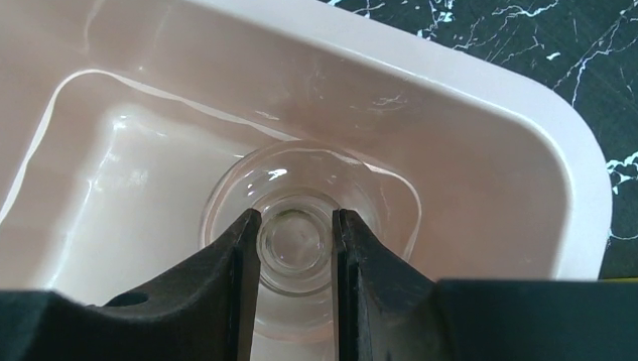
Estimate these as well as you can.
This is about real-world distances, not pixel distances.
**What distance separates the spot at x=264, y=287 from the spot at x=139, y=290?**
~8.2 cm

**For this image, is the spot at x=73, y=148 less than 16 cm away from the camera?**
no

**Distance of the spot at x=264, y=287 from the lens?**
~15.8 cm

